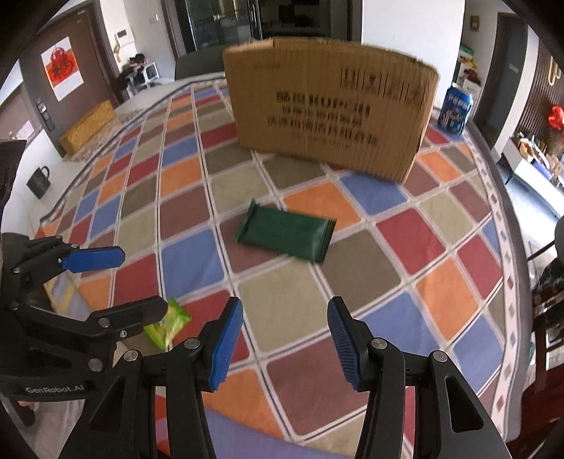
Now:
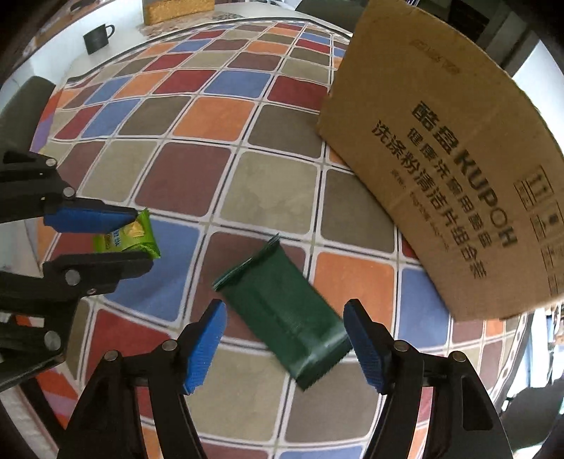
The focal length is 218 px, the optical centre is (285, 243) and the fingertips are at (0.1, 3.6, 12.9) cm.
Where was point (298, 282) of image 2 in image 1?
[280, 214]
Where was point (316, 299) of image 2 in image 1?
[295, 216]
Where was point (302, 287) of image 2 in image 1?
[283, 215]
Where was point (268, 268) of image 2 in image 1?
[259, 216]
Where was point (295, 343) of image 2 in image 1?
[299, 239]
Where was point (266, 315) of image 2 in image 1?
[273, 236]
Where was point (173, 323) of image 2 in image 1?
[223, 280]
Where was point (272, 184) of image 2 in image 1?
[236, 185]
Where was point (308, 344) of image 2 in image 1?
[307, 236]
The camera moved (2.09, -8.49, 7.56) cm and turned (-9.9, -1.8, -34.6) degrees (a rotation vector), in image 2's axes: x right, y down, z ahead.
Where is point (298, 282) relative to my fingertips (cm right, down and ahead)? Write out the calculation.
Same point in image 1: (280, 214)
Lens distortion: small
Corrected for the turn = (280, 214) rotated by (9.9, 1.8, 34.6) degrees = (316, 181)
Parallax in y = 181 - 282 = -101 px
Pixels from centre = 181 - 243 = -62 px
Depth = (focal length * move down - pixels from centre * move ahead) / parallax = (218 * (-8.49) - (-62) * 7.56) / (-101) = (-1850.82 - (-468.72)) / (-101) = -1382.1 / (-101) = 13.7 cm
Right of the camera = (x - centre x) * depth / focal length = (298 - 285) * 13.7 / 218 = 0.8 cm
Down from the camera = (y - centre y) * depth / focal length = (282 - 243) * 13.7 / 218 = 2.5 cm
From the fingertips = (right, down, depth) - fingertips = (0.8, 2.5, 13.7) - (0.1, 3.6, 12.9) = (0.7, -1.1, 0.8) cm
Between the fingers? maybe
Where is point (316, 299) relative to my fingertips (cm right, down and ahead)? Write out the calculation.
Same point in image 1: (295, 216)
Lens distortion: small
Corrected for the turn = (295, 216) rotated by (9.9, 1.8, 34.6) degrees = (327, 192)
Parallax in y = 192 - 299 = -107 px
Pixels from centre = 192 - 243 = -51 px
Depth = (focal length * move down - pixels from centre * move ahead) / parallax = (218 * (-8.49) - (-51) * 7.56) / (-107) = (-1850.82 - (-385.56)) / (-107) = -1465.26 / (-107) = 13.7 cm
Right of the camera = (x - centre x) * depth / focal length = (316 - 285) * 13.7 / 218 = 1.9 cm
Down from the camera = (y - centre y) * depth / focal length = (299 - 243) * 13.7 / 218 = 3.5 cm
From the fingertips = (right, down, depth) - fingertips = (1.9, 3.5, 13.7) - (0.1, 3.6, 12.9) = (1.8, -0.1, 0.8) cm
Between the fingers? maybe
